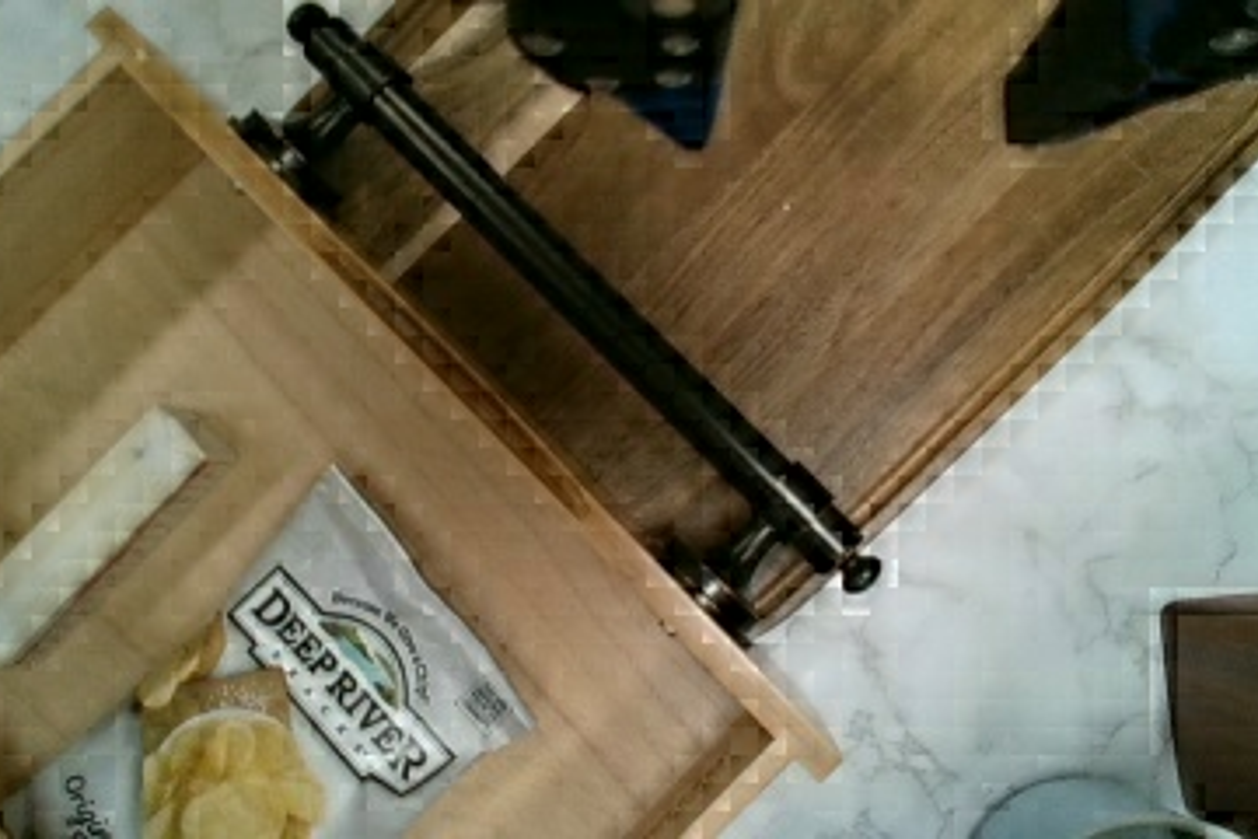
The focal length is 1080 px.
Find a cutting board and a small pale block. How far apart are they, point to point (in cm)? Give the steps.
Cutting board: pixel (871, 298), depth ≈ 46.3 cm
Small pale block: pixel (75, 533), depth ≈ 41.8 cm
Difference in the image plane ≈ 33.1 cm
Depth difference = 46.3 − 41.8 = 4.5 cm
Straight-line distance = √(difference in the image plane² + depth difference²) = √(33.1² + 4.5²) = 33.4 cm
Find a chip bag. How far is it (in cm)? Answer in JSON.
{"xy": [330, 672], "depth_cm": 41.4}
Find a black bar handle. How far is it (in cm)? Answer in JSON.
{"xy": [574, 291], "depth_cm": 39.7}
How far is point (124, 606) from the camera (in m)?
0.452
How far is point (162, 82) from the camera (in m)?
0.387
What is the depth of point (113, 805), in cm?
40.5
